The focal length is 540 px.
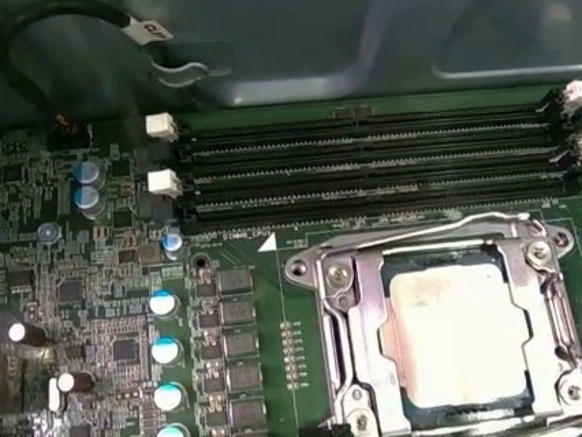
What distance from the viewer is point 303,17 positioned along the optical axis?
165 mm

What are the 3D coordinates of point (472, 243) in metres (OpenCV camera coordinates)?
(0.062, 0.009, 0.184)

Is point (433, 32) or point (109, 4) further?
point (433, 32)

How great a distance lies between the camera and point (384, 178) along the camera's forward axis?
0.193m

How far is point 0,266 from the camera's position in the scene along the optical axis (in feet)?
0.583

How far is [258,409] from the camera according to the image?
6.35 inches

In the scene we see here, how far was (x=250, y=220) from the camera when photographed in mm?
185

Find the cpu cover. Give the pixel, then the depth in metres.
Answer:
[342, 316], 0.174 metres

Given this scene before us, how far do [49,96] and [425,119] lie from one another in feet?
0.430

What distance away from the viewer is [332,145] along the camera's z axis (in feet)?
0.639

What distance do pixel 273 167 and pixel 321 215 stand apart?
24 millimetres

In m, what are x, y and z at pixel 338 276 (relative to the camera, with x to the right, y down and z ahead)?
(0.015, 0.019, 0.178)

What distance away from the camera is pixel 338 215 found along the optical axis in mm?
189

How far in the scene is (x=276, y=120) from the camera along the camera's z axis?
0.654ft

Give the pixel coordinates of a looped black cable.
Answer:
(67, 6)

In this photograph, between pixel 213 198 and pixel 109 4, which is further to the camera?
pixel 213 198

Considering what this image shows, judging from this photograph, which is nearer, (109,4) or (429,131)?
(109,4)

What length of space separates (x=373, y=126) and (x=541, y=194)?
0.065 meters

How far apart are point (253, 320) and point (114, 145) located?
0.081 metres
